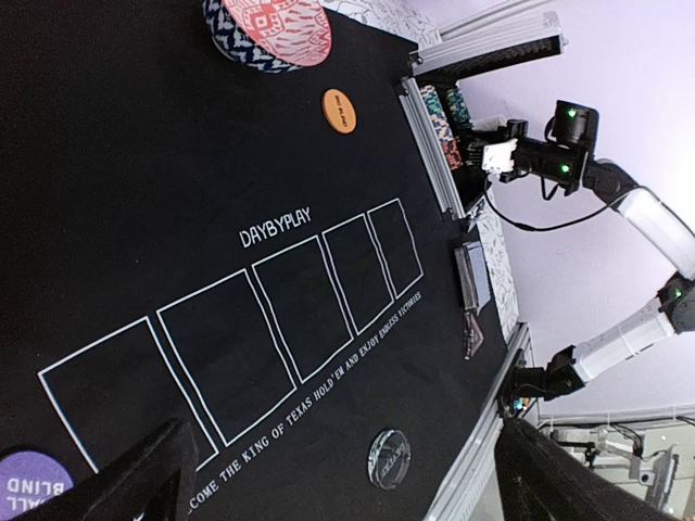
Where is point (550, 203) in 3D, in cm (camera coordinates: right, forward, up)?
(46.3, 74.3, 11.8)

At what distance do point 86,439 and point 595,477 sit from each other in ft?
0.674

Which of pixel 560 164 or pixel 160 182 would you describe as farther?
pixel 560 164

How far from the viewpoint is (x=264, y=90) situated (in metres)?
0.280

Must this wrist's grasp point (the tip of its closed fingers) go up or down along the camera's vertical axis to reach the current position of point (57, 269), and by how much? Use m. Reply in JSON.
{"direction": "up", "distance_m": 0.045}

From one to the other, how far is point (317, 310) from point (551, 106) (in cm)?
72.9

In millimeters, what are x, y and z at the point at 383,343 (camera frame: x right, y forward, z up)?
(38, 350, -84)

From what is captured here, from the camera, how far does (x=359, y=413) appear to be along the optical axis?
30.6 cm

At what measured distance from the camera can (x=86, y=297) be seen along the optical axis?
0.515 ft

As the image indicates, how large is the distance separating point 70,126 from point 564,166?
570mm

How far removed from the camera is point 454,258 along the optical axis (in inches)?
20.29

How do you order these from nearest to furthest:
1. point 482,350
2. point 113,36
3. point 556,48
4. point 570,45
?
point 113,36 < point 556,48 < point 482,350 < point 570,45

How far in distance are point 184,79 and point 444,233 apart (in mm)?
390

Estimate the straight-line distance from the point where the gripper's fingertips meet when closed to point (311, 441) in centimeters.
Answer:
18.8

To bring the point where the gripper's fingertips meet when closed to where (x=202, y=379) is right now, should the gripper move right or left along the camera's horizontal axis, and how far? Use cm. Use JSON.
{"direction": "left", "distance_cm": 8.5}

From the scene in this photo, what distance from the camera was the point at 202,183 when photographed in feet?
0.741

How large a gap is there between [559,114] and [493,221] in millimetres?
307

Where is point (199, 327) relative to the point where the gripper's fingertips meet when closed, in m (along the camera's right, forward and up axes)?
(-0.087, 0.114, 0.009)

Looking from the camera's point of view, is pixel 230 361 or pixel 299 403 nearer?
pixel 230 361

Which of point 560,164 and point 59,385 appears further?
point 560,164

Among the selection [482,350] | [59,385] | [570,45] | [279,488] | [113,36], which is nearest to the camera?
[59,385]

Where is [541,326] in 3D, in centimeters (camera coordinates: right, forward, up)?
(48.2, 81.0, -17.2)

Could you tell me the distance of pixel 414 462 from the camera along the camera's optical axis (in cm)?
36.0

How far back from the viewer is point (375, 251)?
0.364 m

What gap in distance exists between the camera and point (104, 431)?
148 mm

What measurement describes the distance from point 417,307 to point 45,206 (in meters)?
0.365

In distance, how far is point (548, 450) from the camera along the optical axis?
0.070 metres
